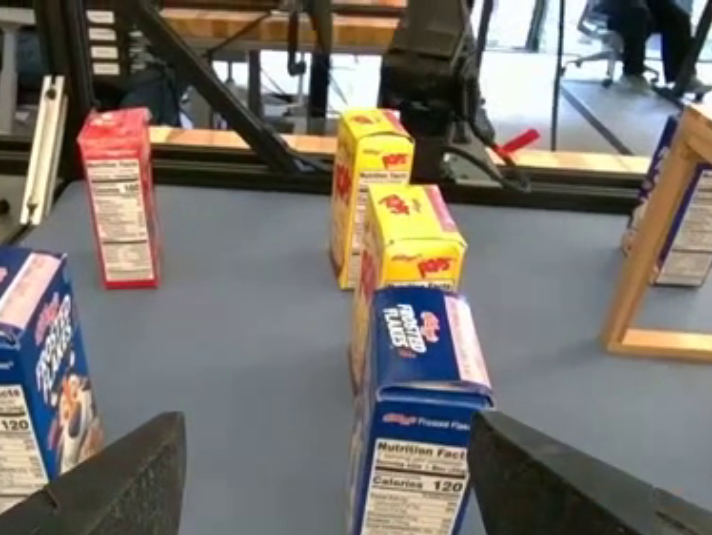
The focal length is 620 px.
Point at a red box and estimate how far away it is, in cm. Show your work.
Pixel: (117, 143)
Opposite edges: (112, 112), (125, 286)
Size in the image = √((125 − 112)² + (286 − 112)²) = 174 px
True size ≈ 12.9 cm
Depth = focal length × true size / size in the image = 620 × 12.9 / 174 = 46.0 cm
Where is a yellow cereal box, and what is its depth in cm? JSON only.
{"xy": [412, 256], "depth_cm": 31.0}
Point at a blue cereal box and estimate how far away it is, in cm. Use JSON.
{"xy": [425, 393], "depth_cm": 21.1}
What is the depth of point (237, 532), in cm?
31.0
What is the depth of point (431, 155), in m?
0.628
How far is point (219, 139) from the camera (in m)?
0.762
